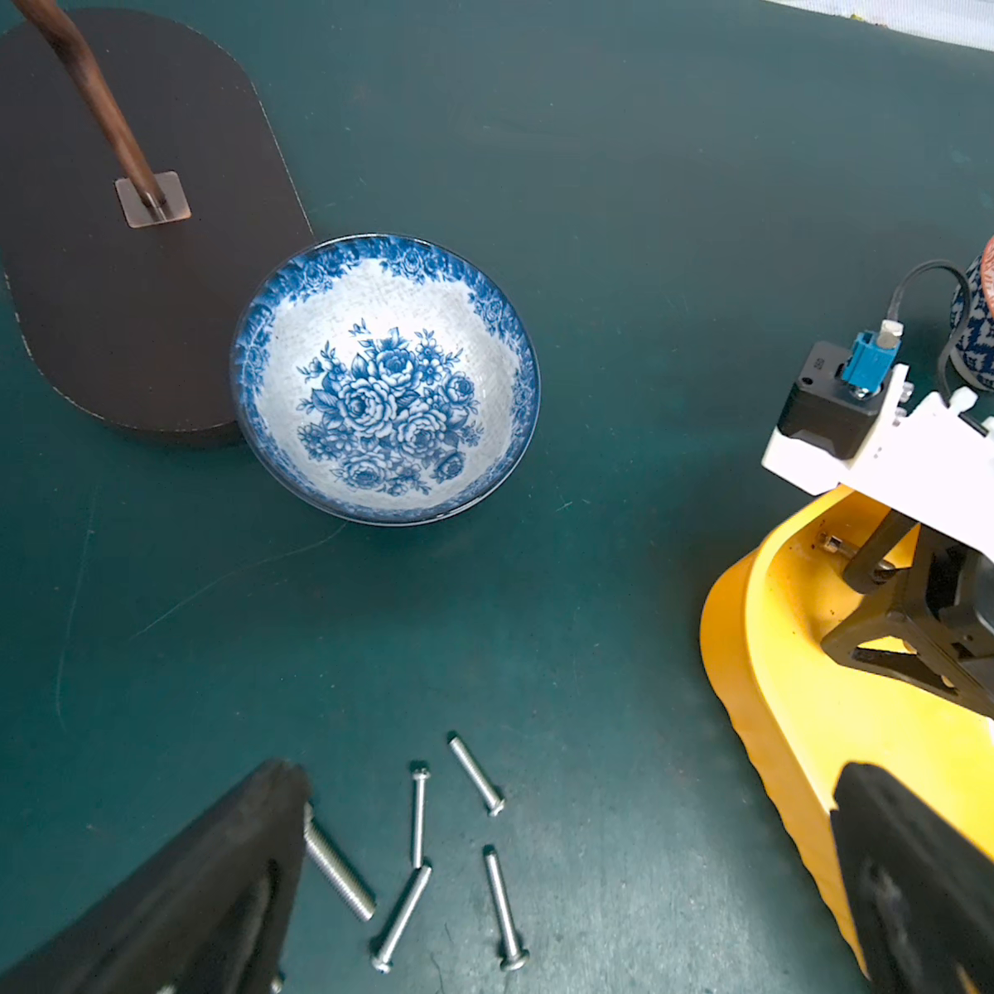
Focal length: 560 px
What move in the plane perpendicular to the gripper's axis makes the tool tip face the blue flowered bowl at (383, 360) head-on?
Left by 8.8 cm, up by 1.8 cm

From the camera, how far is the blue flowered bowl at (383, 360)?
26.0 cm

How far apart sideways are the gripper tips and the thin screw at (455, 743), and in what direction?
Left by 4.9 cm

